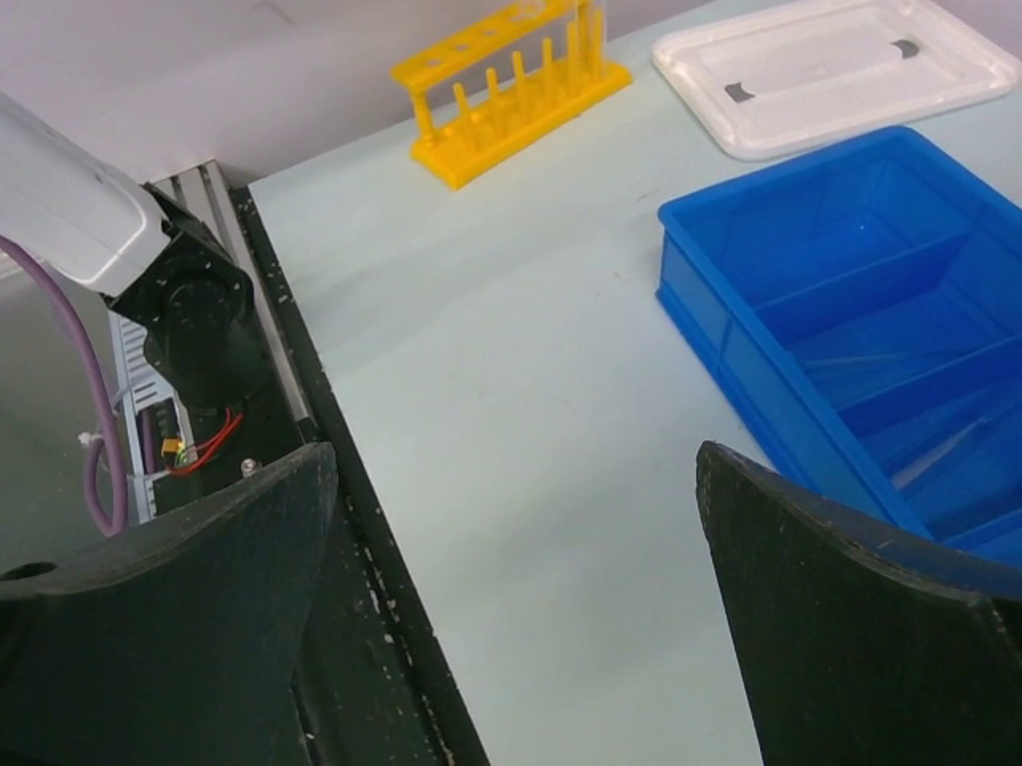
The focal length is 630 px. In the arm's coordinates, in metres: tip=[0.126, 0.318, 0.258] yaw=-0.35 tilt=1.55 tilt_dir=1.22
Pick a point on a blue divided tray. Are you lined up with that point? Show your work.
Blue divided tray: pixel (842, 280)
Spot straight below the gripper: (575, 686)
Offset right in the image ≈ 0.189 m
Offset up in the image ≈ 0.220 m
Image right, in the arm's axes = (cos(yaw), sin(yaw)) = (cos(-0.35), sin(-0.35)) = (0.939, -0.343)
Image up, in the arm's axes = (-sin(yaw), cos(yaw)) = (0.343, 0.939)
Move = offset right * image right + offset up * image up = 0.189 * (0.939, -0.343) + 0.220 * (0.343, 0.939) = (0.253, 0.142) m
Target = tip + move = (0.126, 0.318) + (0.253, 0.142) = (0.379, 0.460) m
Distance to move = sqrt(0.253^2 + 0.142^2) = 0.290 m
Lined up (within 0.02 m)? 0.290 >= 0.02, so no
